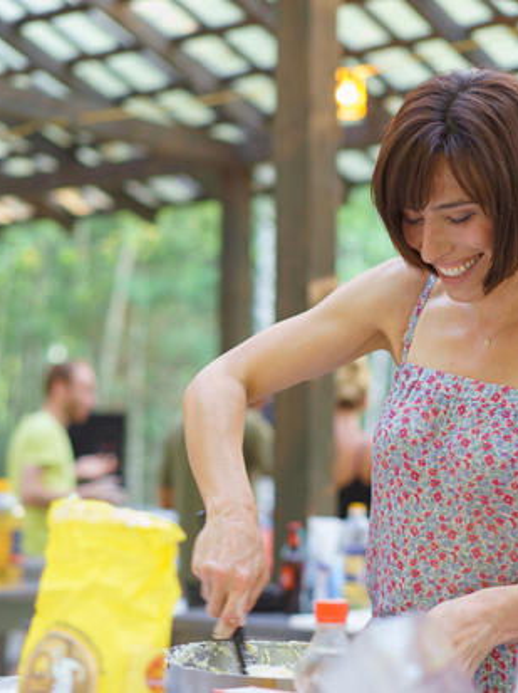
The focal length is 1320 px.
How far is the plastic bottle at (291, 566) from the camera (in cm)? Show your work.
Opposite edges: (295, 521), (288, 612)
Real size ~ 30.3 cm
Size in pixels = sqrt((295 - 288)**2 + (612 - 521)**2) = 91 px
Depth = focal length * real size / size in pixels = 1320 * 30.3 / 91 = 439.5 cm
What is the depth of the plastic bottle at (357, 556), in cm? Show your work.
Opposite edges: (355, 502), (356, 610)
Real size ~ 35.2 cm
Size in pixels = sqrt((356 - 355)**2 + (610 - 502)**2) = 108 px
Depth = focal length * real size / size in pixels = 1320 * 35.2 / 108 = 430.2 cm
